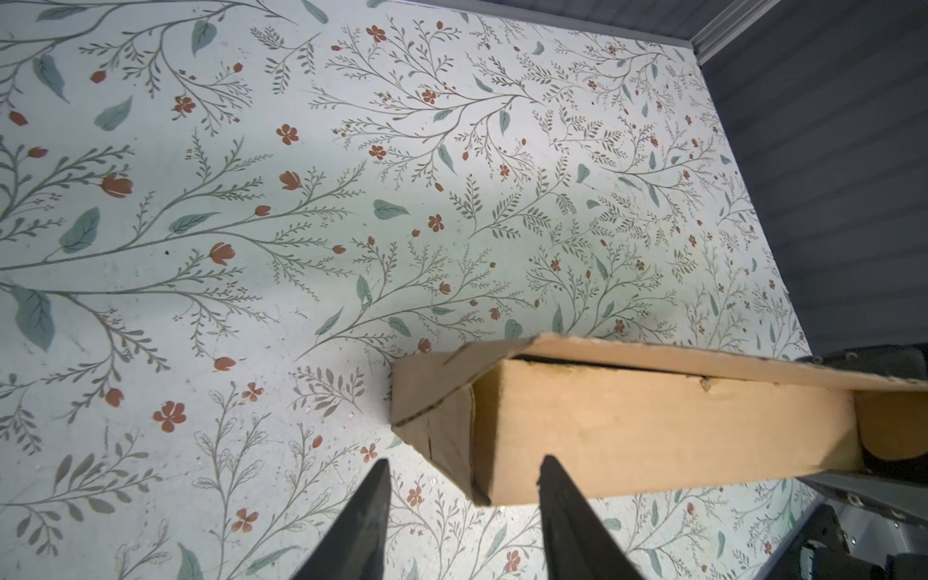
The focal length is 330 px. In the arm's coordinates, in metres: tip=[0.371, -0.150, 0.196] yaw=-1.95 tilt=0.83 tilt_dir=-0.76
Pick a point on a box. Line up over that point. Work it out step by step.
Box: pixel (652, 417)
Spot straight below the gripper: (374, 426)
Offset right in the image ≈ 0.094 m
Offset up in the image ≈ 0.012 m
Image right, in the arm's axes = (cos(yaw), sin(yaw)) = (cos(-1.95), sin(-1.95)) = (-0.370, -0.929)
Image up, in the arm's axes = (-sin(yaw), cos(yaw)) = (0.929, -0.370)
Move = offset right × image right + offset up × image up = 0.094 × (-0.370, -0.929) + 0.012 × (0.929, -0.370) = (-0.024, -0.092) m
Target = tip + move = (0.371, -0.150) + (-0.024, -0.092) = (0.347, -0.242) m
Length of the move = √((-0.024)² + (-0.092)²) = 0.095 m
Lined up to begin with (within 0.02 m)? 0.095 ≥ 0.02, so no
